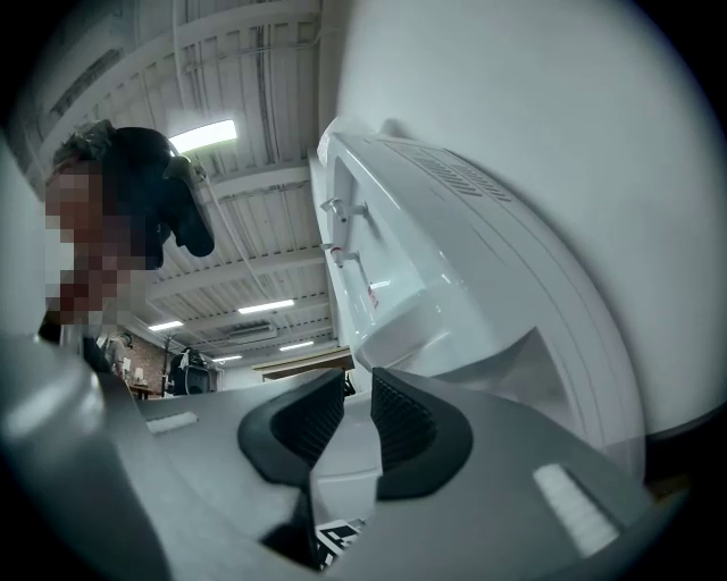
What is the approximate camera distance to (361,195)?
0.270 metres

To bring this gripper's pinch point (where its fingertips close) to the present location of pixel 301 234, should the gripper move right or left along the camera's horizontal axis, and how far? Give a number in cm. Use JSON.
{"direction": "left", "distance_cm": 103.7}

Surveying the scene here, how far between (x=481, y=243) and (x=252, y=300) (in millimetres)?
4500

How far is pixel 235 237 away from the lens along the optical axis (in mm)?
2436

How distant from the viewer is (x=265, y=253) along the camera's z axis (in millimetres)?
2981

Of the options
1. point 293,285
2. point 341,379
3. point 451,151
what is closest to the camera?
point 341,379

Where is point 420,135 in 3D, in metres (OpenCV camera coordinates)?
(0.181, -0.447, 0.405)

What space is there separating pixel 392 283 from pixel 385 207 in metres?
0.108

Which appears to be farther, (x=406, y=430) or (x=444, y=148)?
(x=444, y=148)

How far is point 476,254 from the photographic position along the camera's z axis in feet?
0.324

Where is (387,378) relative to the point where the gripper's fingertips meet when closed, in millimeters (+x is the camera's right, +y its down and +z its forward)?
(22, -1, -18)

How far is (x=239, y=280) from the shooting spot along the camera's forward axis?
3117 mm

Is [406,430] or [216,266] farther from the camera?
[216,266]

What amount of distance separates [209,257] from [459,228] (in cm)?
375.6

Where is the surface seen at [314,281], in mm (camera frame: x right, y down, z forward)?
(-1076, -68, 3945)

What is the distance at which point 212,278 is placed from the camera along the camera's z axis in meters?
2.687

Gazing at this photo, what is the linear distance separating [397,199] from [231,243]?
336.4 centimetres

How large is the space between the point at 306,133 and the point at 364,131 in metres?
1.892

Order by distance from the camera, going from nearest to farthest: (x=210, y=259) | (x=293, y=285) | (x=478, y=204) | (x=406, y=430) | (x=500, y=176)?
(x=406, y=430) → (x=478, y=204) → (x=500, y=176) → (x=210, y=259) → (x=293, y=285)

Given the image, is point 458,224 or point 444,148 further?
point 444,148

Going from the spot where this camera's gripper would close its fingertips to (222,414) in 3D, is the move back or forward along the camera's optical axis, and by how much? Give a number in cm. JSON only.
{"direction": "back", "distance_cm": 6.1}

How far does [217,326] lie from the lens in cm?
363.5

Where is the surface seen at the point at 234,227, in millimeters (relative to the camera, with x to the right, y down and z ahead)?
(-2022, -926, 2349)

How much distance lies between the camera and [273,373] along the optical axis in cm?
122.4

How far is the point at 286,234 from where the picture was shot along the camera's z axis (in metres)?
2.823

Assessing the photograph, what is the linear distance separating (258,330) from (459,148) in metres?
5.357

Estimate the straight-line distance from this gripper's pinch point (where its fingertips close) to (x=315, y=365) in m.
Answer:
1.439
